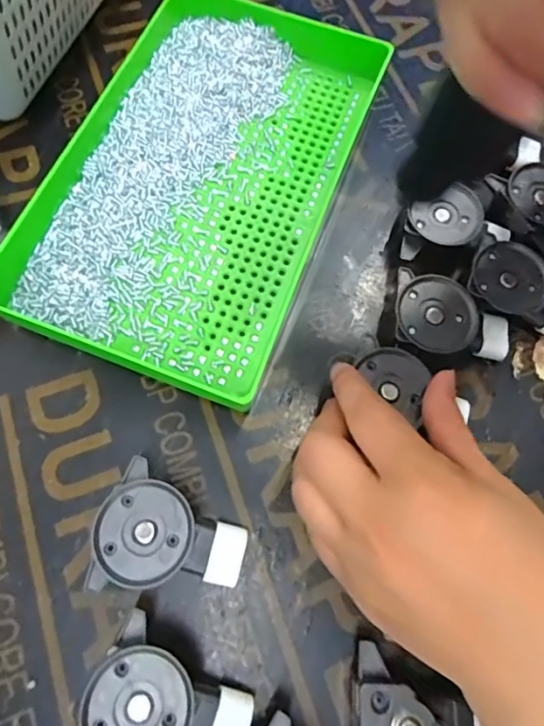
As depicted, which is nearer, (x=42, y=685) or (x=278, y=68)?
(x=42, y=685)

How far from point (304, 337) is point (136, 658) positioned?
16.7 cm

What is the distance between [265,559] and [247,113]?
0.843 ft

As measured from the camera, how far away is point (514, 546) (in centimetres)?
18.0

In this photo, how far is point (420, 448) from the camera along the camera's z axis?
19.2 centimetres

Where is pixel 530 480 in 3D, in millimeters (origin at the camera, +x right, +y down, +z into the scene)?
(134, 60, 273)

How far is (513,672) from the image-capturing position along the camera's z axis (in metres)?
0.176

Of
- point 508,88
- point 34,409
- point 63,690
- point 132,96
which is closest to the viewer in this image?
point 508,88

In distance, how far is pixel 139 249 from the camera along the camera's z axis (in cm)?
28.5

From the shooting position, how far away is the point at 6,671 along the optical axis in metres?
0.241

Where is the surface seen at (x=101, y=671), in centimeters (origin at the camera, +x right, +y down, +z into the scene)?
(-6.7, 12.0, 21.7)

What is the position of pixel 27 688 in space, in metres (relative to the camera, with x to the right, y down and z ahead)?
(-0.106, 0.140, 0.240)

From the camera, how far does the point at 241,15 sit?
1.045 feet

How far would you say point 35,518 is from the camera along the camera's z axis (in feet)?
0.850

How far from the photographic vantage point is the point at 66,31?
31.5 cm

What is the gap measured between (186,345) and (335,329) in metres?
0.084

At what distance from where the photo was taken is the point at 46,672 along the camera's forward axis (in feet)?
0.797

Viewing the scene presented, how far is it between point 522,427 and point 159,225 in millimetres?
228

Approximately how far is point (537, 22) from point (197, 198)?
218 millimetres

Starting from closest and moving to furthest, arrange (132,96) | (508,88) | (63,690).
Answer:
1. (508,88)
2. (63,690)
3. (132,96)

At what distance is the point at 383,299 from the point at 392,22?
22.8 centimetres

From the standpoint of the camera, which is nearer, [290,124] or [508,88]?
[508,88]

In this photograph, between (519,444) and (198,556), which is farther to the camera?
(519,444)
